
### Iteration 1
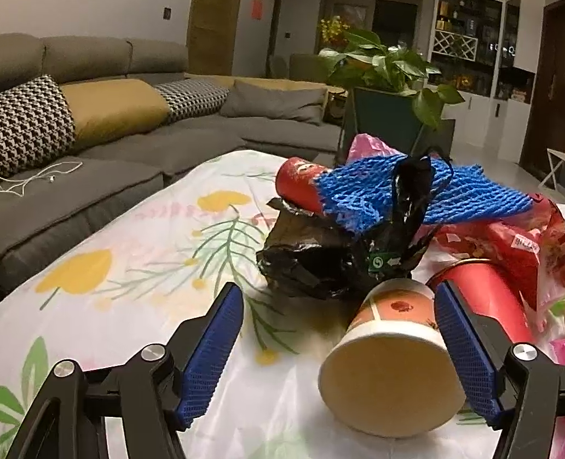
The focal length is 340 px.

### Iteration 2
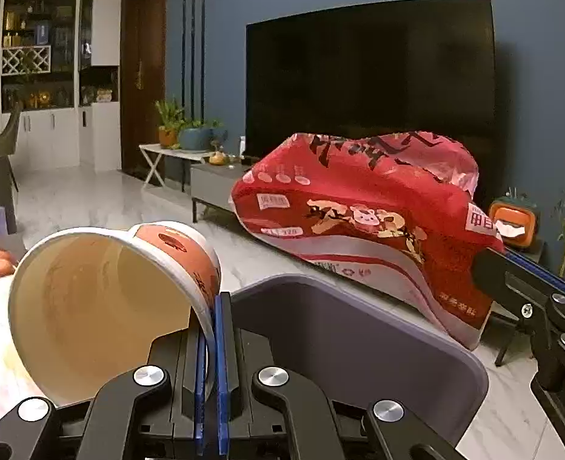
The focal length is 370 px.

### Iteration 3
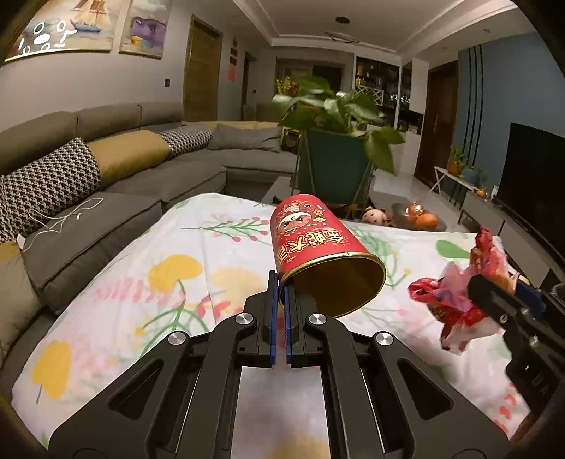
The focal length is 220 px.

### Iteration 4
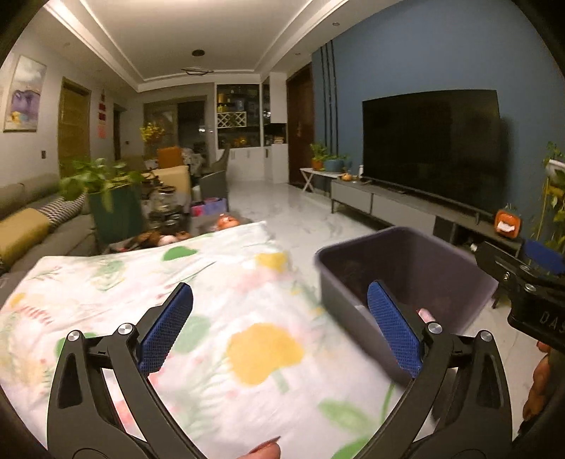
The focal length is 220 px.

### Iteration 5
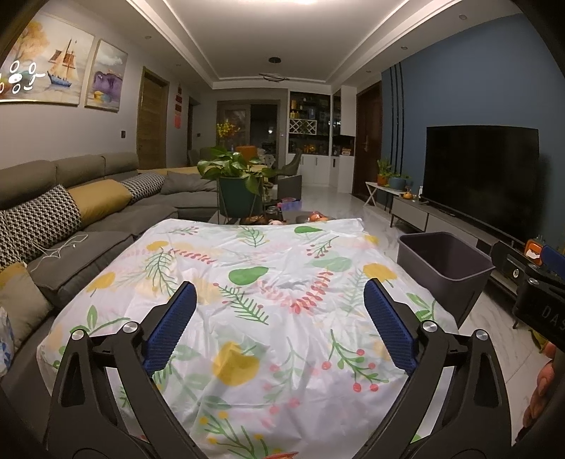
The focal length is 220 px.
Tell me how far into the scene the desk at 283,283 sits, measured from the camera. I'd say 312 millimetres.
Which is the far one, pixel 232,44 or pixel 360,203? Pixel 360,203 is further.
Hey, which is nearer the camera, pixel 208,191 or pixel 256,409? Pixel 256,409 is closer to the camera.
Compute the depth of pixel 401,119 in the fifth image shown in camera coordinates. The camera is 2417 millimetres from pixel 401,119 in the fifth image shown.
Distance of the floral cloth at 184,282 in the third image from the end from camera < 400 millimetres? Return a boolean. True
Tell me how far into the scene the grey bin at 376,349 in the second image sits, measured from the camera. The depth is 313 millimetres.
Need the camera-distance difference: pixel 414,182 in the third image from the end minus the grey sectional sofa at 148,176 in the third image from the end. It's 1879 millimetres farther away.
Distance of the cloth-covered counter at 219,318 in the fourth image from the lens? I'd estimate 212 millimetres.
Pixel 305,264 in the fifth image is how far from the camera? About 361 millimetres.
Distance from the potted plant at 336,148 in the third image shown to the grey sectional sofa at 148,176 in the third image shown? I get 1083 millimetres.
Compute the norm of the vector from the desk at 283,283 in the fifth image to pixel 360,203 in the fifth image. 3538 millimetres
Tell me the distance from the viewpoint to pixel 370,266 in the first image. Close to 194 millimetres.
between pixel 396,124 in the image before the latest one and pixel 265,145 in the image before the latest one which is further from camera Pixel 265,145 in the image before the latest one is deeper.
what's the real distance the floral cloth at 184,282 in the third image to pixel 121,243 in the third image 587 millimetres
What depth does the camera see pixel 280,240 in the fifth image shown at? Roughly 470 millimetres.
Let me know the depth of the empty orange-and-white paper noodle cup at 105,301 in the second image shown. About 135 millimetres from the camera.
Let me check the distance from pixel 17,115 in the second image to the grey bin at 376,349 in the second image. 3682 millimetres or so.
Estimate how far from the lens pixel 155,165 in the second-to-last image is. 2728 millimetres, roughly.
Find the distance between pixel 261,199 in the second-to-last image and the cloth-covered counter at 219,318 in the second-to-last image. My estimate is 2889 millimetres.
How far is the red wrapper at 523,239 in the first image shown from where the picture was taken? Close to 196 millimetres.
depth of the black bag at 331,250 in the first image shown Somewhere near 215 millimetres.
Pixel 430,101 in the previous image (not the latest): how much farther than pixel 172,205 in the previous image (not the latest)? My estimate is 233 millimetres.
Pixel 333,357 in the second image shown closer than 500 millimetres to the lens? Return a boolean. True
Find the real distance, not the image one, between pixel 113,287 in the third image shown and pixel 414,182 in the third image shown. 3666 millimetres
